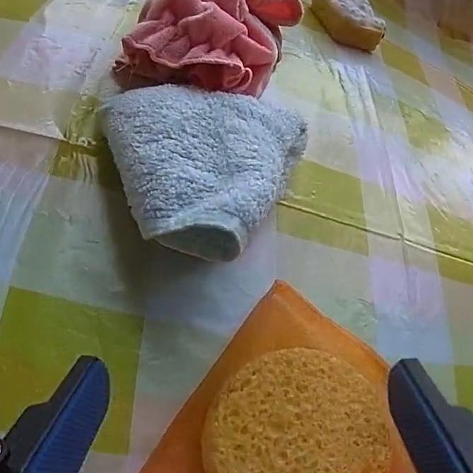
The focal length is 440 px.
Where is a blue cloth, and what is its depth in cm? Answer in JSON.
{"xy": [206, 163], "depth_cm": 17.2}
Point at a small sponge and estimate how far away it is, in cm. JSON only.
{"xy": [296, 444], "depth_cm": 14.8}
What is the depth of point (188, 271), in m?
0.184
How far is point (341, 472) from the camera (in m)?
0.147
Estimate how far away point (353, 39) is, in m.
0.340
